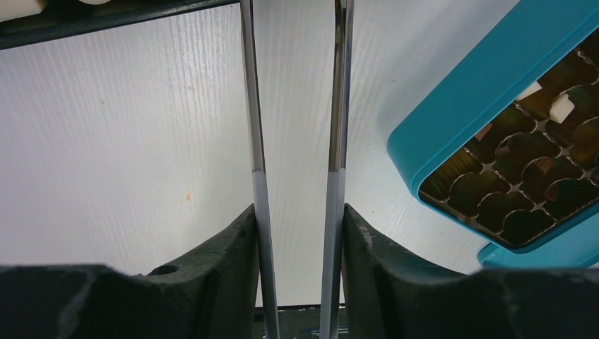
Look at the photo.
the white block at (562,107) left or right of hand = right
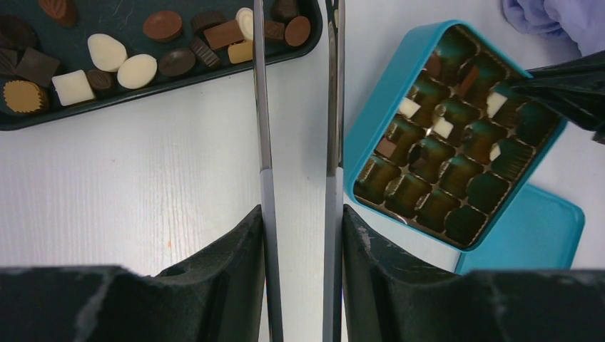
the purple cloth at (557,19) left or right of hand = right
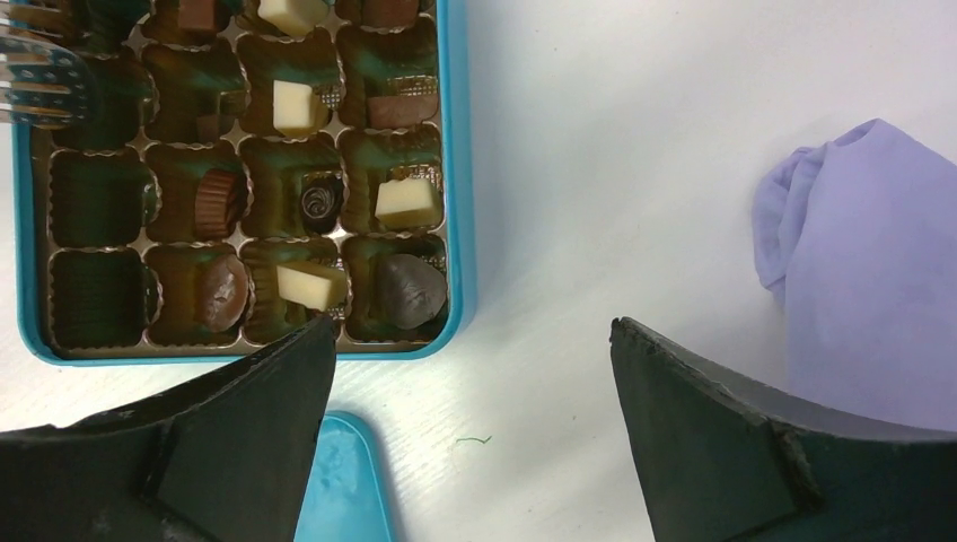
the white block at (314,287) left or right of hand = left
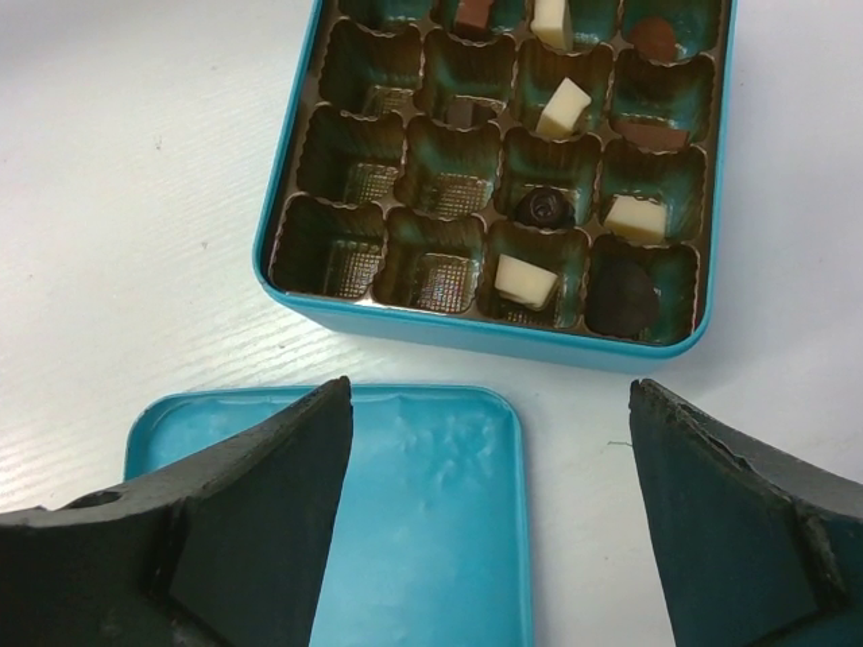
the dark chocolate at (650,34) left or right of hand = right
